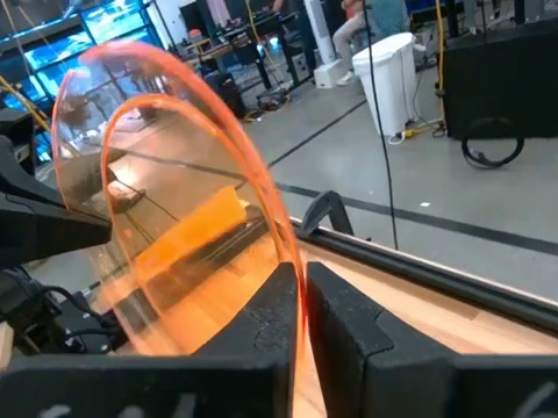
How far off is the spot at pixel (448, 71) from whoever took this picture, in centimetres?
Around 207.0 centimetres
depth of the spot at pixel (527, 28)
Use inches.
Around 75.7 inches
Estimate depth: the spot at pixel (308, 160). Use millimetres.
Around 2942 millimetres
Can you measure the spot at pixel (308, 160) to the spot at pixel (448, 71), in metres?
Around 1.176 metres
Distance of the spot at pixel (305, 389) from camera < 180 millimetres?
No
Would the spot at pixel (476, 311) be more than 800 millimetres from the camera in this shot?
No
